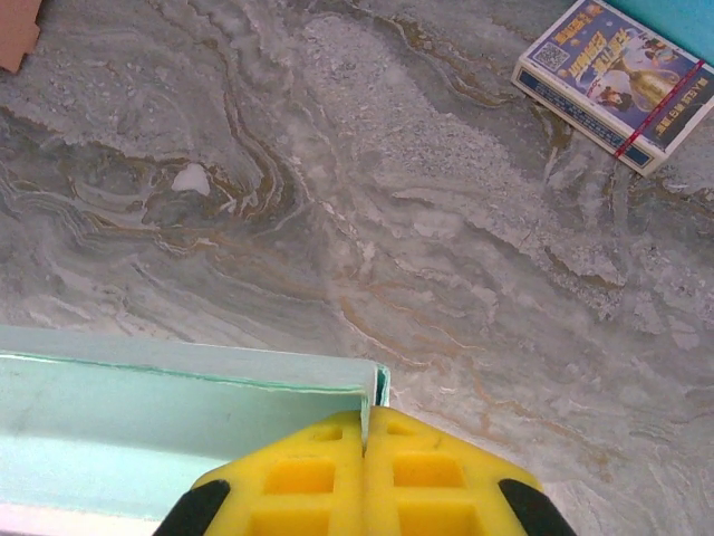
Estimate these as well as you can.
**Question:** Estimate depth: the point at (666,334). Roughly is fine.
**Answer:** Approximately 0.20 m.

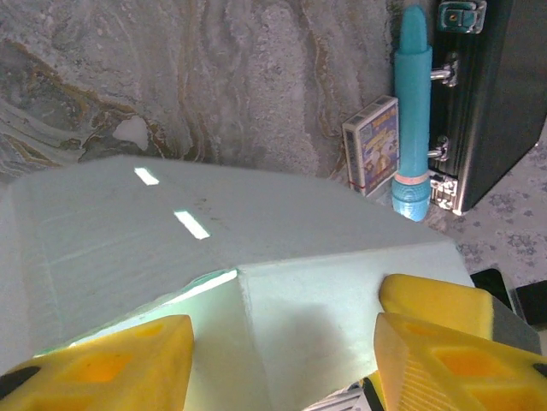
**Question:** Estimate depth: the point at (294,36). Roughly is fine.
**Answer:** Approximately 0.24 m.

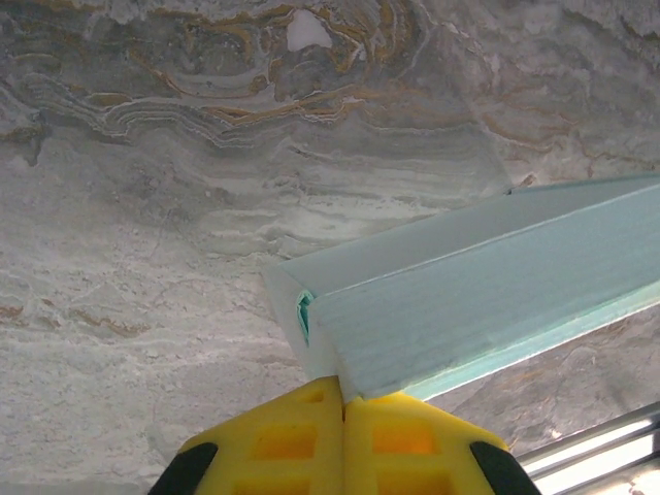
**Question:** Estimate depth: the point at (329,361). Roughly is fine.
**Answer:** Approximately 0.09 m.

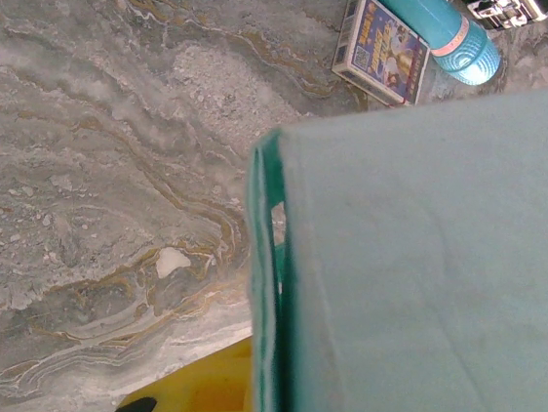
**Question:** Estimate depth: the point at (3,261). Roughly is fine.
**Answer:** Approximately 0.19 m.

